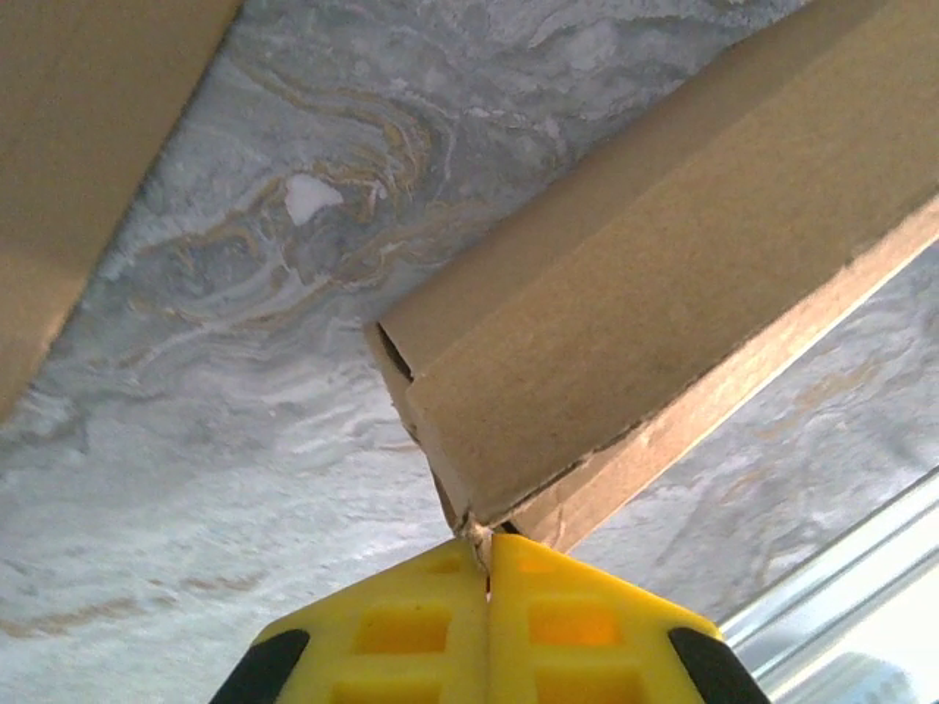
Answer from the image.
Q: For alignment with the box at <99, 74>, how much vertical motion in the tool frame does the gripper need? Use a full sentence.
A: In the tool frame, the up-or-down offset from the tool line to the box at <99, 74> is 7.4 cm up.
Q: Question for the scene: gripper goes 20 cm ahead in its facing direction — is the box at <99, 74> still beyond it?
A: nope
Q: Does the end effector need a leftward or rightward shift to align with the box at <99, 74>? Use a full sentence.
A: In this image, the box at <99, 74> sits on the gripper's left.
